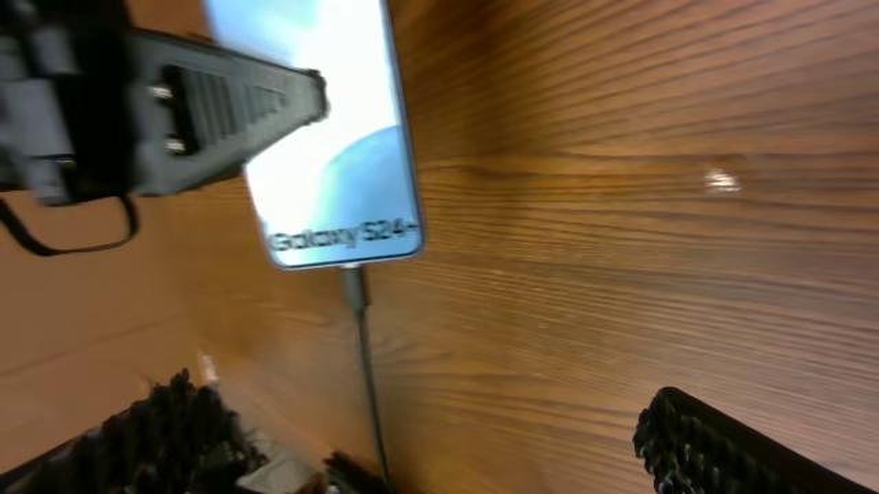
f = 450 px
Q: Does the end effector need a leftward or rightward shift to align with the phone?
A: Left.
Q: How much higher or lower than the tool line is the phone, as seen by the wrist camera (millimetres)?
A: Up 18 mm.
